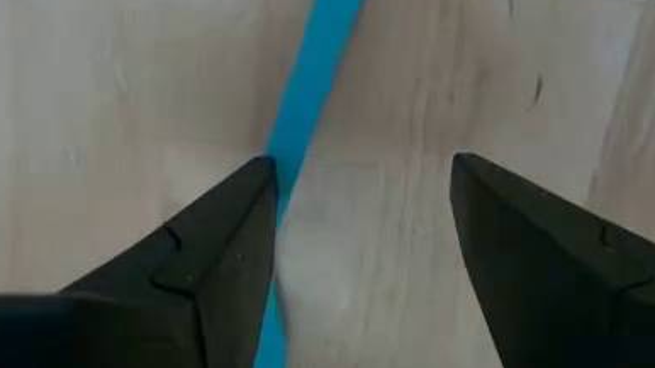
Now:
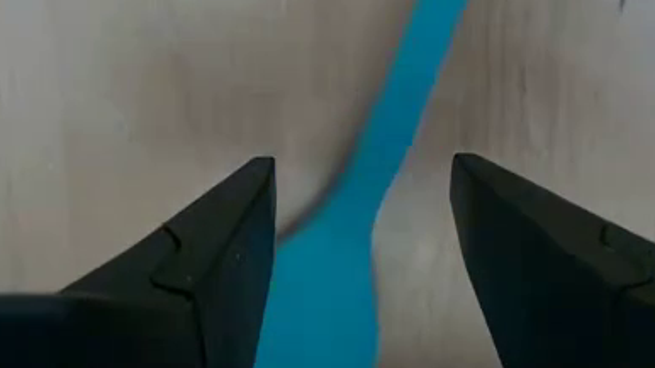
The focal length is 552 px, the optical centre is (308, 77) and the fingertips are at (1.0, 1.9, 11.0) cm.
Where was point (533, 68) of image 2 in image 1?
[452, 144]
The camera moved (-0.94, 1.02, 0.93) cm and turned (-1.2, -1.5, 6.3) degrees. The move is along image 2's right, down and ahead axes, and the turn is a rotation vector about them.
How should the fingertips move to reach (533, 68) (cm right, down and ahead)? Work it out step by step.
Same point in image 1: (452, 144)
Lens distortion: small
Without the rotation = (452, 144) rotated by (1.2, 1.5, -6.3) degrees = (473, 116)
Disparity in x = 473 - 533 = -60 px
Pixels from centre = 473 - 308 = 165 px
Depth = (focal length * move right - pixels from centre * move ahead) / disparity = (552 * (-0.94) - 165 * 0.93) / (-60) = (-518.88 - 153.45) / (-60) = -672.33 / (-60) = 11.2 cm
Right of the camera = (x - centre x) * depth / focal length = (533 - 308) * 11.2 / 552 = 4.6 cm
Down from the camera = (y - centre y) * depth / focal length = (68 - 77) * 11.2 / 552 = -0.2 cm
Offset = (right, down, depth) - fingertips = (4.6, -0.2, 11.2) - (1.0, 1.9, 11.0) = (3.6, -2.1, 0.2) cm
Is that point where the fingertips would close? no
